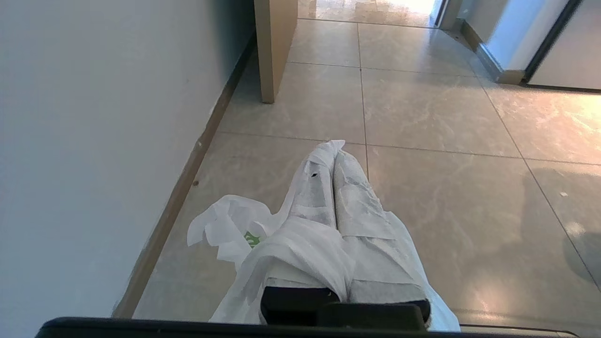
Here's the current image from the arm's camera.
1. Estimate the camera's range to the point at x=580, y=194.
104.7 cm
2. Estimate the camera's range to the point at x=521, y=169.
112.1 cm
3. Estimate the camera's range to the point at x=34, y=112.
45.4 cm
